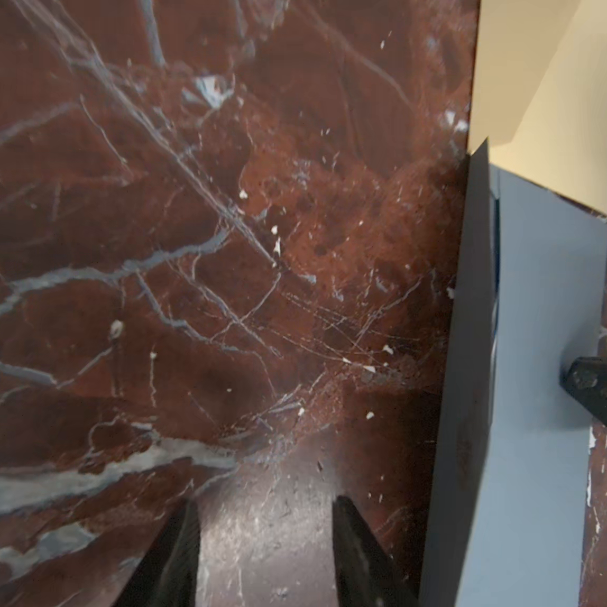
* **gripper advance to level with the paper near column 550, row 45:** 0.158 m
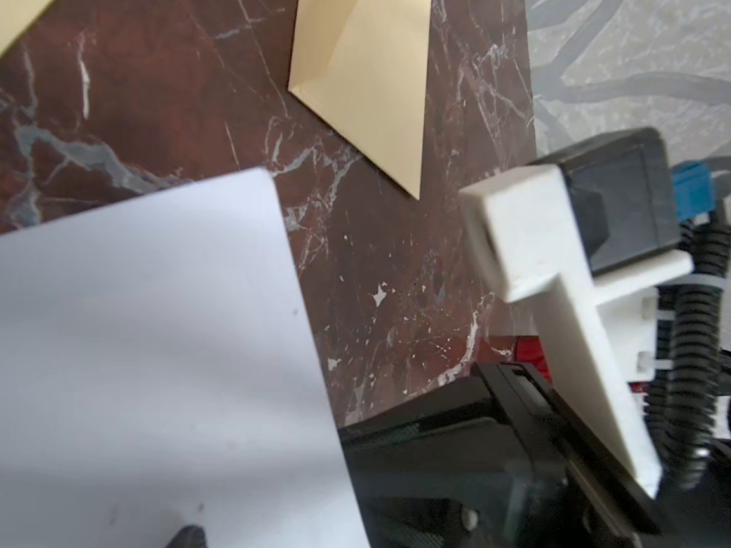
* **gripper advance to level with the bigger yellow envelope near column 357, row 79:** 0.172 m
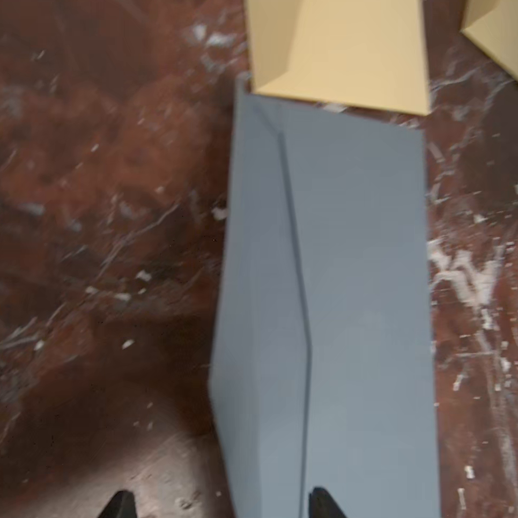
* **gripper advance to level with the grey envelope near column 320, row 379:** 0.078 m
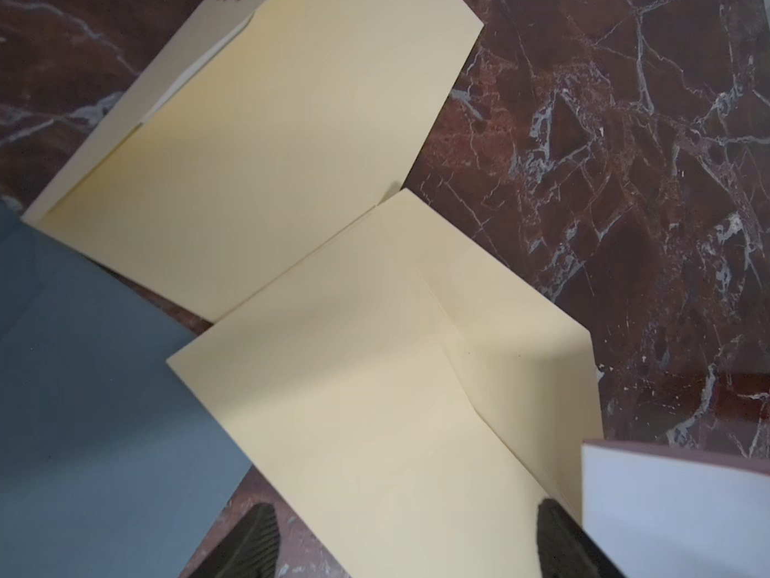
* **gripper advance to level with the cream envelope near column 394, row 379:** 0.087 m
